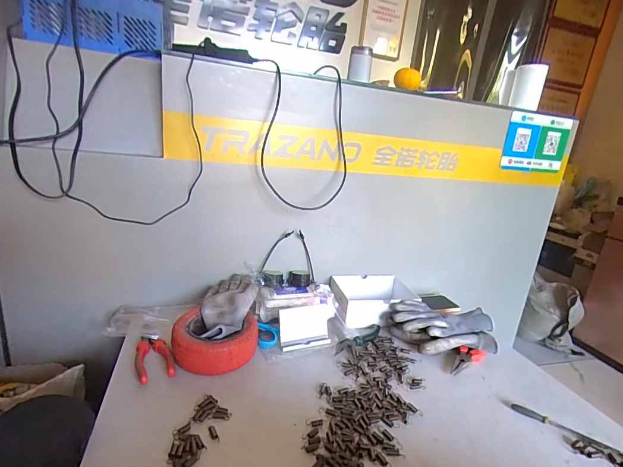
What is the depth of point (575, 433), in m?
0.53
